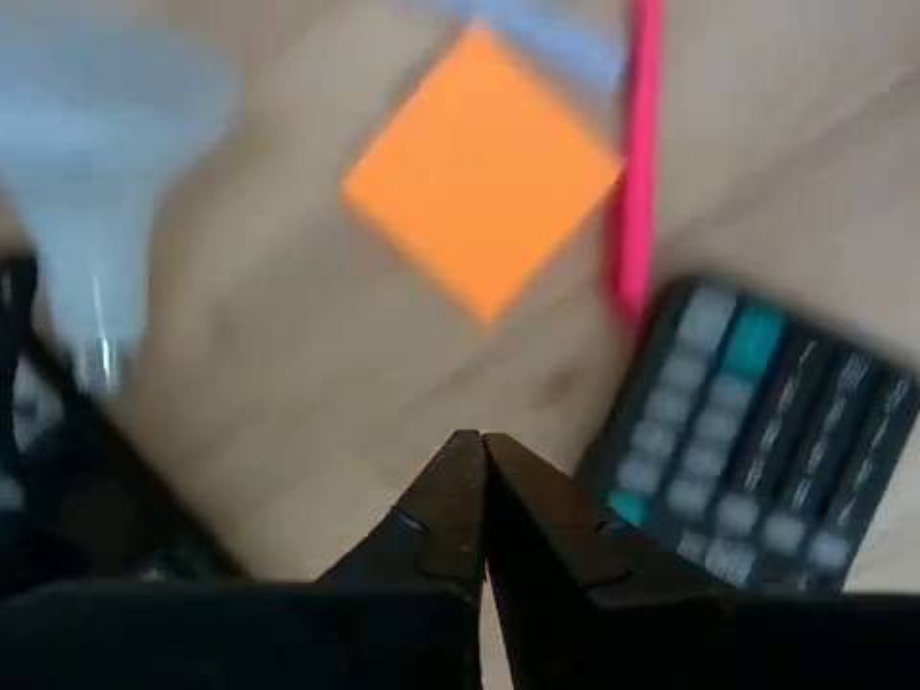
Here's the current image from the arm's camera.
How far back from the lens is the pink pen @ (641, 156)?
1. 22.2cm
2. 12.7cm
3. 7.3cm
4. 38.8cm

1. 22.2cm

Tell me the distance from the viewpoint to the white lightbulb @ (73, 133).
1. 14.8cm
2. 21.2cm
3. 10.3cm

2. 21.2cm

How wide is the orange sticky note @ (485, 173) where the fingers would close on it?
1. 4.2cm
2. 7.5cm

2. 7.5cm

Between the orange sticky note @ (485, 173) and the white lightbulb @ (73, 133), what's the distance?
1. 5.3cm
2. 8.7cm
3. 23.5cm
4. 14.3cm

4. 14.3cm

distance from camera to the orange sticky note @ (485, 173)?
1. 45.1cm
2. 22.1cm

2. 22.1cm

